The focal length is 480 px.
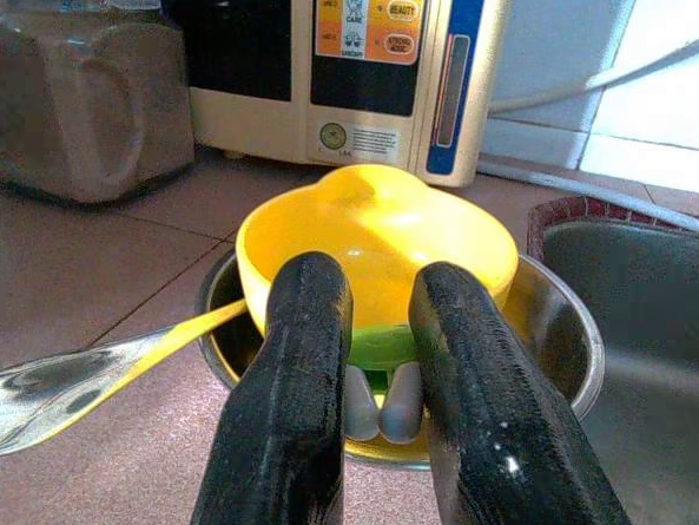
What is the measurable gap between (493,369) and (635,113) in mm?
445

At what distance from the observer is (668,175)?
0.43 metres

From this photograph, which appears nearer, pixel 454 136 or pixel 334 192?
pixel 334 192

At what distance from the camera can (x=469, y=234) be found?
23.0 cm

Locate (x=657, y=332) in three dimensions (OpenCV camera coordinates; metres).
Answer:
(0.263, 0.060, 0.405)

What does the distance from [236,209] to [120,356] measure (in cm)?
16.7

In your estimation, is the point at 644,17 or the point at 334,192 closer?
the point at 334,192

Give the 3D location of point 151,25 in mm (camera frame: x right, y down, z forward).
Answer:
(-120, -143, 286)

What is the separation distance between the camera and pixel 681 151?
42.0cm

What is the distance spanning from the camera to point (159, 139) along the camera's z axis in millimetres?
315

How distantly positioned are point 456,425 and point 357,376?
0.03 m

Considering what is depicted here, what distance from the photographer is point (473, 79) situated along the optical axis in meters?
0.30

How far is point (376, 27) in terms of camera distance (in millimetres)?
293

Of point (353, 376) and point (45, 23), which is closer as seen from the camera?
point (353, 376)

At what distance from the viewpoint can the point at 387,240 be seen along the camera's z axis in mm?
253

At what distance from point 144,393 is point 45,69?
18.6cm

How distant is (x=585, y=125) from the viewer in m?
0.43

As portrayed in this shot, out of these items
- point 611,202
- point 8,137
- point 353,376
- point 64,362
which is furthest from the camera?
point 611,202

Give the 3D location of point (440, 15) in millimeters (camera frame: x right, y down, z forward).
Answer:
(54, -147, 282)

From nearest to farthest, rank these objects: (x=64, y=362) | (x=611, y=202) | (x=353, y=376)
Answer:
1. (x=353, y=376)
2. (x=64, y=362)
3. (x=611, y=202)

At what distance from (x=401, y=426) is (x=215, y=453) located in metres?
0.03

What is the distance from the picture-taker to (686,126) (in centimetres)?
41.0

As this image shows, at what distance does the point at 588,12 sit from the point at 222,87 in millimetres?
307
